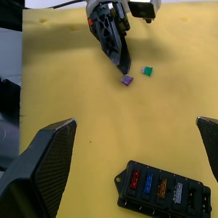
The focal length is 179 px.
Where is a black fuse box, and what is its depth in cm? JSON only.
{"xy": [163, 190], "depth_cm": 17.9}
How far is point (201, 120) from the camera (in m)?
0.102
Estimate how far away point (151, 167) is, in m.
0.194
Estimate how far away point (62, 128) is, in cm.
8.2
